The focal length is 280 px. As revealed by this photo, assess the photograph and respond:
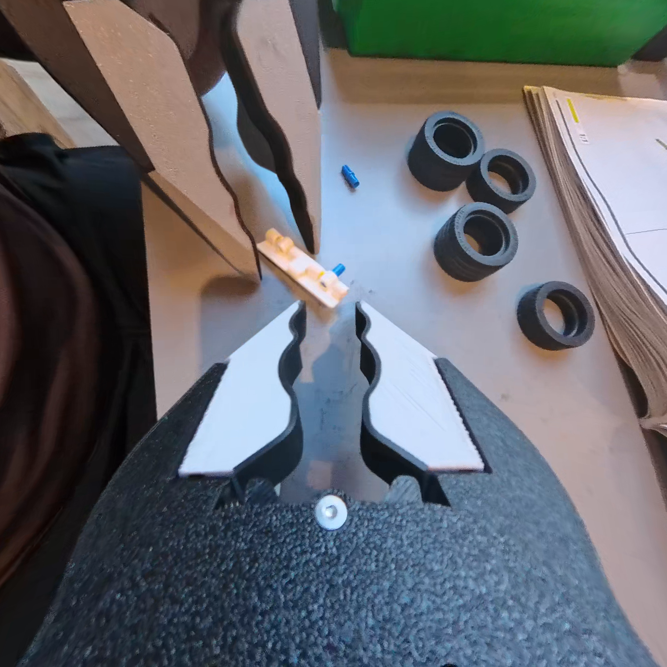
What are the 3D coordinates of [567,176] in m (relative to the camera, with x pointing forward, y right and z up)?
(0.204, 0.171, 0.114)

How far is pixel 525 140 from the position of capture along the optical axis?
0.22 metres

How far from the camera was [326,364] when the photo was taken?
0.15 metres

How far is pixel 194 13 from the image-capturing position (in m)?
0.11

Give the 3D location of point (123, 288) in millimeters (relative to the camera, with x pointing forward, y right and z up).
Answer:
(239, -179, 39)

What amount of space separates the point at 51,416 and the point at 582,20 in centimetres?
46.1

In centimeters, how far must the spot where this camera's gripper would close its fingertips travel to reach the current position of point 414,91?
18.6

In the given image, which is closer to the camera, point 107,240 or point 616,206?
point 616,206

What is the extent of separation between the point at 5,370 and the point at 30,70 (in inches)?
53.00

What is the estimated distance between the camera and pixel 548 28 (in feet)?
0.70

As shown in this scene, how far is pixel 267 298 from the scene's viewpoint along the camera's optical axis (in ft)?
0.51

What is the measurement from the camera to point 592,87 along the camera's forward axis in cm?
24.8

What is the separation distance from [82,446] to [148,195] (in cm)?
17.3

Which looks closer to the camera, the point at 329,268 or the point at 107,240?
the point at 329,268

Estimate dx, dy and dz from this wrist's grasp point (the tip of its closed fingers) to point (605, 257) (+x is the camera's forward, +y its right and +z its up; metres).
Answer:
(0.033, 0.181, 0.036)

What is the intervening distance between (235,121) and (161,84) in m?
0.10

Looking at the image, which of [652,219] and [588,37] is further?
[588,37]

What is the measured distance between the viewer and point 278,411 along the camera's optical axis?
0.08 metres

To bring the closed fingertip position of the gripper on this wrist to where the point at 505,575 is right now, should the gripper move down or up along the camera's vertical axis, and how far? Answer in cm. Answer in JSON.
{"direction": "down", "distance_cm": 5.2}

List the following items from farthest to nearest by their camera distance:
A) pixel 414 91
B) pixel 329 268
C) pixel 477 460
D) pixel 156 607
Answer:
pixel 414 91
pixel 329 268
pixel 477 460
pixel 156 607

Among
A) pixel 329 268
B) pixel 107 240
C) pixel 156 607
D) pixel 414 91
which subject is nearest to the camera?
pixel 156 607

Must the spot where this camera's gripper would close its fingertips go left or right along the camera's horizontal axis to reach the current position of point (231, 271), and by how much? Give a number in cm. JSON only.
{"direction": "left", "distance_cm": 5.6}

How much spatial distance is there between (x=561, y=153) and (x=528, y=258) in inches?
3.52

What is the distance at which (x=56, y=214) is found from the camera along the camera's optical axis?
0.736 feet

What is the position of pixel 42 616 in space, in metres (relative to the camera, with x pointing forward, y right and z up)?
(0.171, -0.178, -0.173)

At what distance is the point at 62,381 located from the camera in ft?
0.58

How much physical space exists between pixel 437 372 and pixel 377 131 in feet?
0.61
